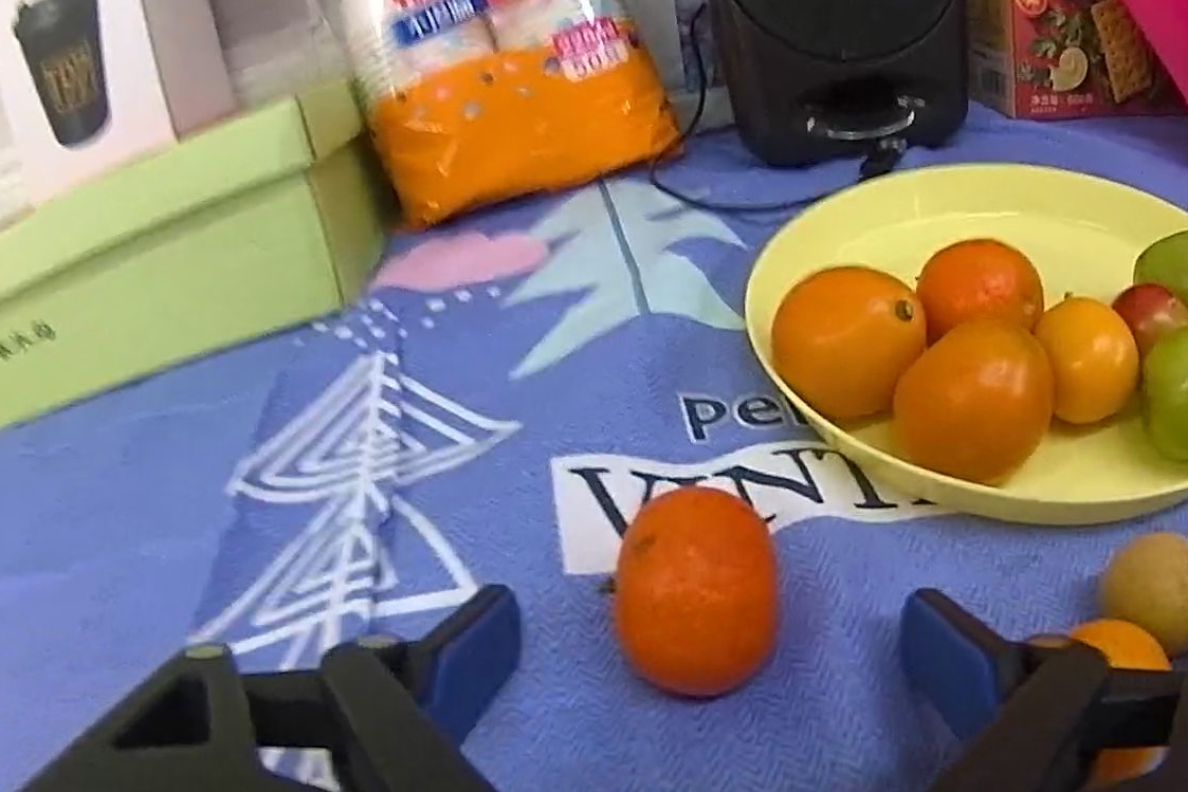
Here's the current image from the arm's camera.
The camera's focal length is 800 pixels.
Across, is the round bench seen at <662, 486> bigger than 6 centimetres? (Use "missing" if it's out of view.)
missing
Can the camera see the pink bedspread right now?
No
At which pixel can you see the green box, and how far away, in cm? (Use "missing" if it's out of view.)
<129, 283>, 27.9 centimetres
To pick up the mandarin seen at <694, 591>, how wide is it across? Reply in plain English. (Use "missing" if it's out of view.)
Probably around 3.2 centimetres.
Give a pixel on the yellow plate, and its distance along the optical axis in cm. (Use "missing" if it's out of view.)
<892, 220>, 30.7 centimetres
